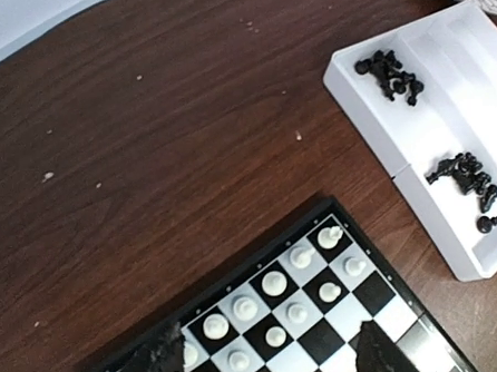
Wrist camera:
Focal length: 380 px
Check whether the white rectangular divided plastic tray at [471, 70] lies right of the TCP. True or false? true
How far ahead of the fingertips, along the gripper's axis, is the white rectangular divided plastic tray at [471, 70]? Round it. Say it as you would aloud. thirty-seven centimetres
